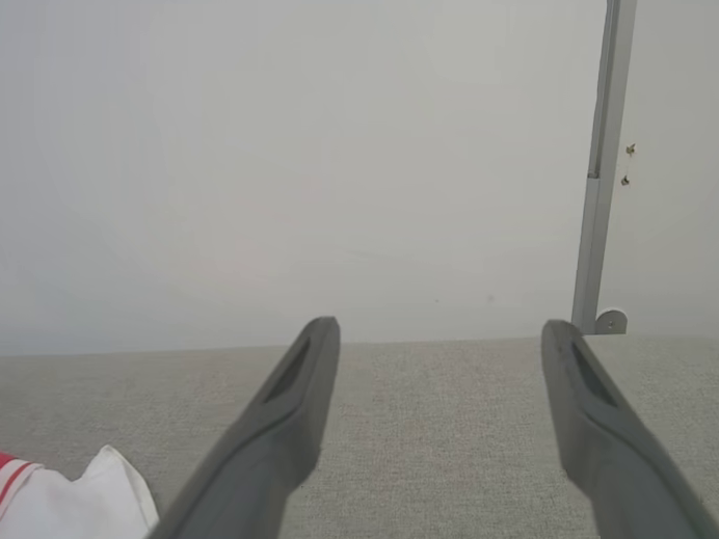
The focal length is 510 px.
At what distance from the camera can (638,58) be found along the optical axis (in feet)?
1.745

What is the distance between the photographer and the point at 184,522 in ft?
0.231

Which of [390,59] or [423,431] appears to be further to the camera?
[390,59]

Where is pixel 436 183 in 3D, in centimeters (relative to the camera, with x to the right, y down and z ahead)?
(8.2, -9.1, 53.9)

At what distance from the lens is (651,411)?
335mm

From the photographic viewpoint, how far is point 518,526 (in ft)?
0.864

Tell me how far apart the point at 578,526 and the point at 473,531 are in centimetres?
5.5

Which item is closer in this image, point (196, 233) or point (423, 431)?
point (423, 431)

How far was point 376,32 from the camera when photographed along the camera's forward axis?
0.475 m

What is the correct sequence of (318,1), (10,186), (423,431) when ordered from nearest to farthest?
(423,431)
(318,1)
(10,186)

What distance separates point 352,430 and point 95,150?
1.293 ft

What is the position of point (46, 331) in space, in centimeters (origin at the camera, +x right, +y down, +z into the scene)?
(-35.7, 7.1, 64.6)

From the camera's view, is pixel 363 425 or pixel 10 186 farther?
pixel 10 186

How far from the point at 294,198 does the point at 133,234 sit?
0.580 ft

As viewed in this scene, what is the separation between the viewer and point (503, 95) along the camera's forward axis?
0.492 m

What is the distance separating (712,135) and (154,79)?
0.621m

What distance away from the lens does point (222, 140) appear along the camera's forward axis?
20.88 inches

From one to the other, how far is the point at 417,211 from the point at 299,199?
0.125 metres

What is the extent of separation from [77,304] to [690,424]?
0.619 meters

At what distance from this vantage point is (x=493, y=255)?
57.4 centimetres

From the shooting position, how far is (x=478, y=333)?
0.621m

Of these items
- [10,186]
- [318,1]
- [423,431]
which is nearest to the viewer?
[423,431]

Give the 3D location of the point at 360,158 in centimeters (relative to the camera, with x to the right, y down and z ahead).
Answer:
(0.1, -11.4, 53.1)
